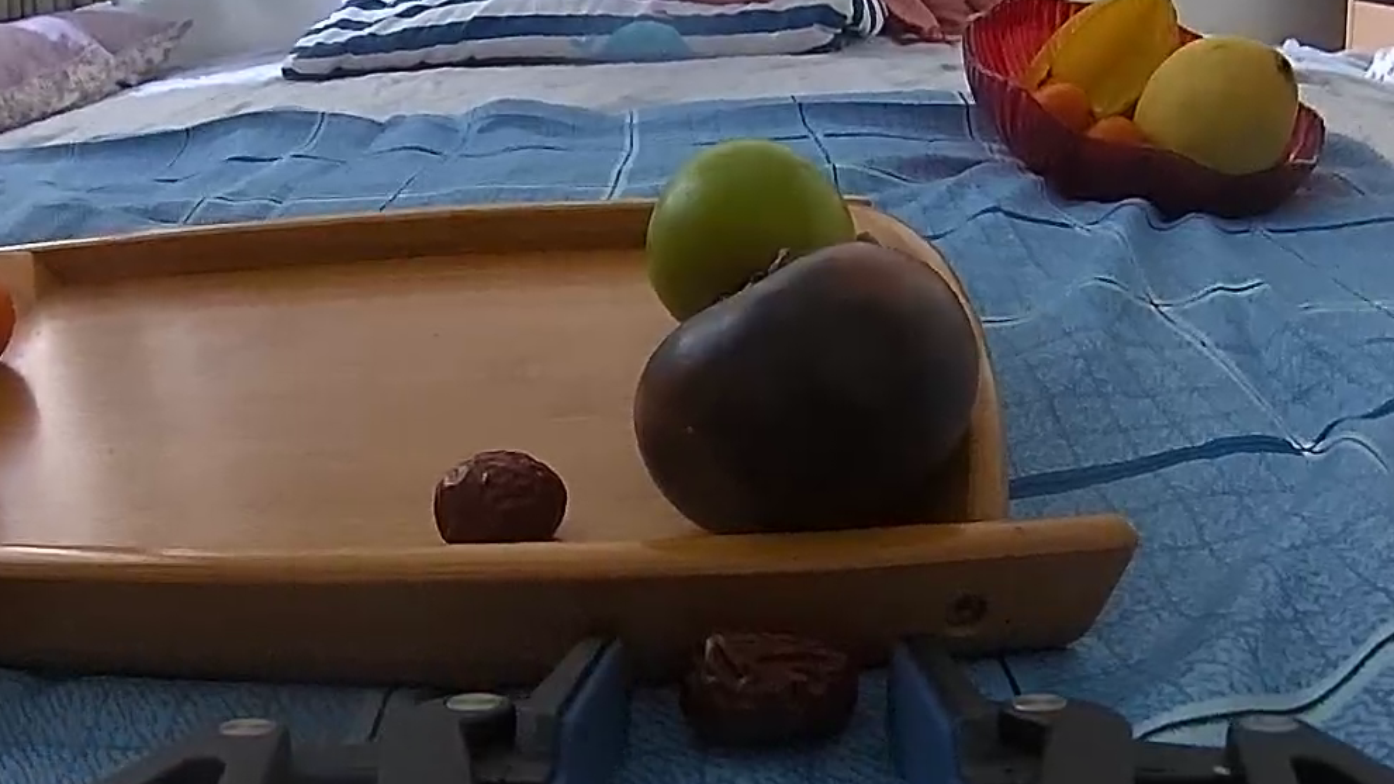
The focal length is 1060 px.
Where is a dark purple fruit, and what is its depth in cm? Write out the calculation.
Position in the image: (810, 401)
Endpoints: (636, 393), (978, 381)
Span in the image = sqrt((978 - 636)^2 + (393 - 381)^2) = 342 px
True span: about 6.1 cm
Depth = focal length * true span / span in the image = 1060 * 6.1 / 342 = 18.9 cm
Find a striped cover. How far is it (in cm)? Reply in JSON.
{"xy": [474, 7], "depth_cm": 115.6}
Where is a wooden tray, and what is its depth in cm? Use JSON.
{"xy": [217, 427], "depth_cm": 25.4}
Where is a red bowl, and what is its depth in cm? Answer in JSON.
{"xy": [1006, 40], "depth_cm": 60.2}
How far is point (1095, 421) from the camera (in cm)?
26.6
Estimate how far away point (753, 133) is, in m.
0.625
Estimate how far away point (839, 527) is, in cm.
18.1
